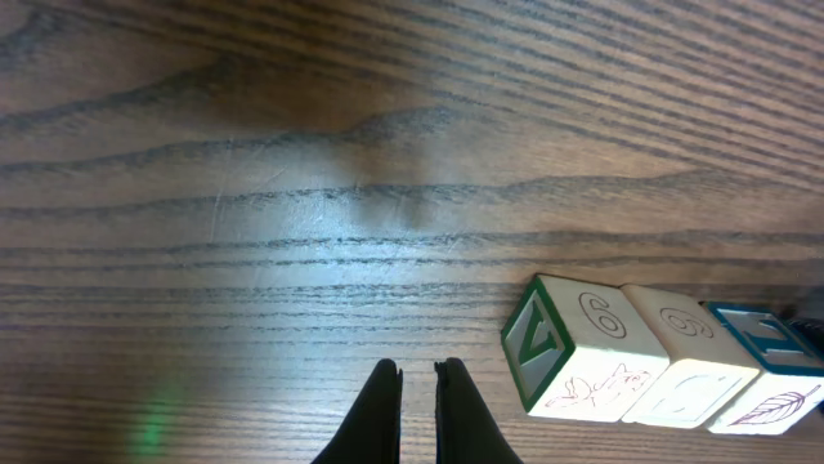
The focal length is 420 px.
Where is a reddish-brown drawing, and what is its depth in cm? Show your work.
Pixel: (622, 382)
Edge pixels: (547, 403), (649, 374)
Span in pixels = sqrt((649 - 547)^2 + (403 - 374)^2) = 106 px
True span: about 2.8 cm
Depth = focal length * true span / span in pixels = 420 * 2.8 / 106 = 11.1 cm
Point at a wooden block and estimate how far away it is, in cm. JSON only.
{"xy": [587, 360], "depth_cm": 10.5}
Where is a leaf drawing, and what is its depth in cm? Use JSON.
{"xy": [779, 406], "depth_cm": 12.8}
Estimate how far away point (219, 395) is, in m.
0.145
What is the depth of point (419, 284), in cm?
12.5
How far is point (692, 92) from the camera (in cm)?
9.9
